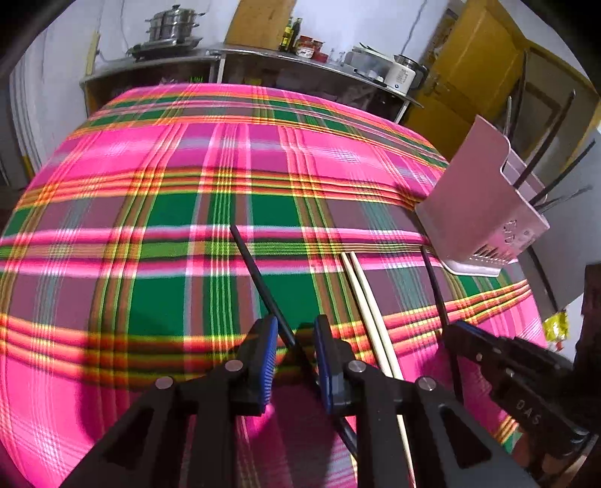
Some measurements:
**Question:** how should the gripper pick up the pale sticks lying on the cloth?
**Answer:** Close the jaws gently across their thin sides, near the middle, so they don't roll or snap.

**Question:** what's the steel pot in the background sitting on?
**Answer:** a burner on the counter

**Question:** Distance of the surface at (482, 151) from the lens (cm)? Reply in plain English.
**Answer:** Around 14.4 centimeters.

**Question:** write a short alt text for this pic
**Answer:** A black robot gripper reaches over dark and pale chopsticks on a bright plaid tablecloth, with a pink holder nearby.

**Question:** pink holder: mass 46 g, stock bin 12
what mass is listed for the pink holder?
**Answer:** 46 g

